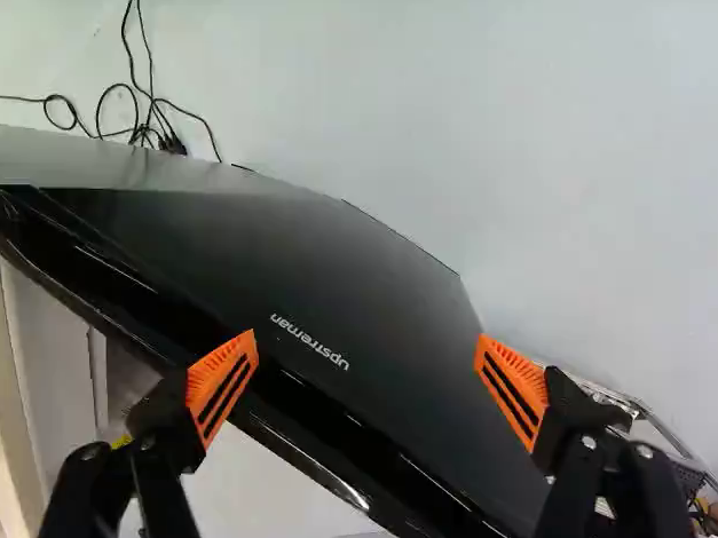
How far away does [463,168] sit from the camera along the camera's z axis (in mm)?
807

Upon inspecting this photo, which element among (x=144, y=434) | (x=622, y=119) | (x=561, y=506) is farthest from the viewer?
(x=622, y=119)

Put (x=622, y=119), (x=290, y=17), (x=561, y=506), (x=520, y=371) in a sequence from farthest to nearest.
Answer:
(x=290, y=17) → (x=622, y=119) → (x=520, y=371) → (x=561, y=506)

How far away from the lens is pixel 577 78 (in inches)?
27.35

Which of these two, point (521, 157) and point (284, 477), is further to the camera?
point (284, 477)

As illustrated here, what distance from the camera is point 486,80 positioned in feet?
2.457

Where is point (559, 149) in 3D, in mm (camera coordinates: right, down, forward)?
(551, -329, 736)

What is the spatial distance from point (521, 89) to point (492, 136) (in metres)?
0.131

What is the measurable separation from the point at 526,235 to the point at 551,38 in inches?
19.96

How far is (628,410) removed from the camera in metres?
0.761

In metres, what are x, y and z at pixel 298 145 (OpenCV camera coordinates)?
(-0.199, -0.402, 0.918)

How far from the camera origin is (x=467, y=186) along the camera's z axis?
2.667 ft

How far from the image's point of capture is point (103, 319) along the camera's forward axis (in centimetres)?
19.2

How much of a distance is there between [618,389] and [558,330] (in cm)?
26.9

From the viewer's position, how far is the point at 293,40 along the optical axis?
85.3 centimetres

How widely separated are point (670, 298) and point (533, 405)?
3.336ft

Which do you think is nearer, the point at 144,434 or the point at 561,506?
the point at 561,506

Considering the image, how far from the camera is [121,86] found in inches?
40.69

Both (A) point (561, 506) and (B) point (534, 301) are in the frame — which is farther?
(B) point (534, 301)

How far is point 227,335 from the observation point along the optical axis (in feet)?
0.631

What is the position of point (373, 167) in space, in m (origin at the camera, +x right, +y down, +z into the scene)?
(0.047, -0.318, 0.871)

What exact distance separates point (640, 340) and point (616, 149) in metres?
0.560

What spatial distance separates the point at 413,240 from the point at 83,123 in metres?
1.388
